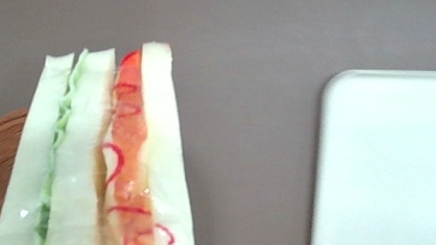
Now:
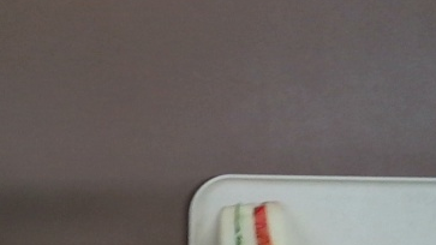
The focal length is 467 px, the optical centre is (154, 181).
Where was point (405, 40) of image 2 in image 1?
out of view
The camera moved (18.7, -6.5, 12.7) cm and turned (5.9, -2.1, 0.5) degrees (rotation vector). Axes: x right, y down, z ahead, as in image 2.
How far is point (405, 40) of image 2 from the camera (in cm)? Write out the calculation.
Same point in image 1: out of view, so can't triangulate
Estimated depth ≈ 38.4 cm
